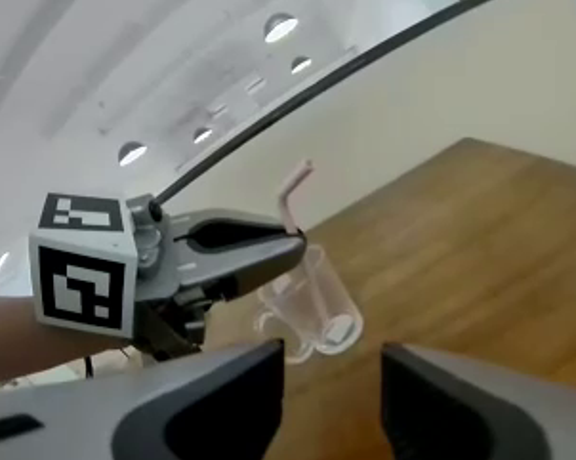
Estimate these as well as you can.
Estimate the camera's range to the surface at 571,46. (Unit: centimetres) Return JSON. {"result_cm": 42}
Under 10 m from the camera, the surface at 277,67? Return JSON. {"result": true}
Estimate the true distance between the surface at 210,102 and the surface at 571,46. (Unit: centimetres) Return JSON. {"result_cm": 602}
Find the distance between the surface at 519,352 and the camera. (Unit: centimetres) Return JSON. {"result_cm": 16}
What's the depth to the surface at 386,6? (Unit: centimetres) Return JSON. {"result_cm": 294}
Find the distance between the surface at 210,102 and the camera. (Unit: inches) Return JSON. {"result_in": 218}
